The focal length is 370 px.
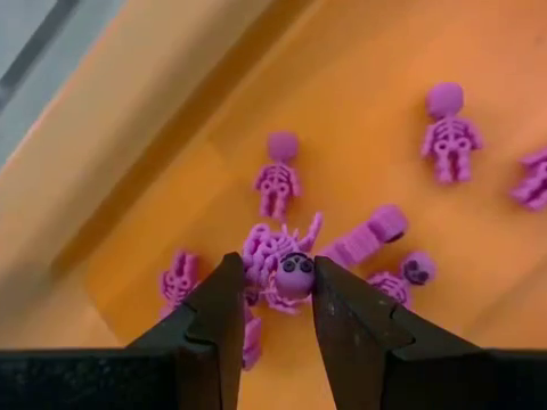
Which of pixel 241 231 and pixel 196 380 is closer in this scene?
pixel 196 380

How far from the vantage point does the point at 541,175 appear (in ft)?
0.41

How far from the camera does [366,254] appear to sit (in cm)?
13.2

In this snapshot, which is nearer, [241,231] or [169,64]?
[169,64]

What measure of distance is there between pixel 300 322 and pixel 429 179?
0.07m

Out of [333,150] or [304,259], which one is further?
[333,150]

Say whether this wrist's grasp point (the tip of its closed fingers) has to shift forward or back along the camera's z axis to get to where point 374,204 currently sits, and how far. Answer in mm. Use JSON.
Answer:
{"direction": "forward", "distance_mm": 34}

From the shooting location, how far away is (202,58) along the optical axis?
14.2 centimetres

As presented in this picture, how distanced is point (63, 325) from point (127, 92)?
0.362 ft

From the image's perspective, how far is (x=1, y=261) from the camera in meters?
0.14

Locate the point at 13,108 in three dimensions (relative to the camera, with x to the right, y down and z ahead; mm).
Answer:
(-948, -351, 1267)

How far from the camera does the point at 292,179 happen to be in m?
0.14

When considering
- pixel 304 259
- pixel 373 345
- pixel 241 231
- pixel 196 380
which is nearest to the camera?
pixel 196 380

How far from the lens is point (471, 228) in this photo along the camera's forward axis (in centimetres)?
13.6

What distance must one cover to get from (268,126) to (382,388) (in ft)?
0.37

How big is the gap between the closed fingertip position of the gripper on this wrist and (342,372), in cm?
3.6

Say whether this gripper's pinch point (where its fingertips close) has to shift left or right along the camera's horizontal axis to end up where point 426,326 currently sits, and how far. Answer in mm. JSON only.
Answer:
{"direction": "right", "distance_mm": 26}

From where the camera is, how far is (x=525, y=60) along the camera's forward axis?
133mm

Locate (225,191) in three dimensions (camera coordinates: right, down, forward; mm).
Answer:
(-21, -6, 158)

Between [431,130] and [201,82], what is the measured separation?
9.0 centimetres

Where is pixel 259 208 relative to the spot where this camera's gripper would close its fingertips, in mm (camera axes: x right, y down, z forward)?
(-8, -18, 45)

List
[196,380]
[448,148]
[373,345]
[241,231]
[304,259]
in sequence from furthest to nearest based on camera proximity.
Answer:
[241,231]
[448,148]
[304,259]
[373,345]
[196,380]

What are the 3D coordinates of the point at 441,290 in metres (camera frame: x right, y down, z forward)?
(0.060, 0.031, 0.138)

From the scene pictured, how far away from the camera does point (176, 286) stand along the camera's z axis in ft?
0.49

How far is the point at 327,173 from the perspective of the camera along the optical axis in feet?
0.48

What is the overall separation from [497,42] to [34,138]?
16.0 cm

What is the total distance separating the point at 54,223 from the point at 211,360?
0.418 feet
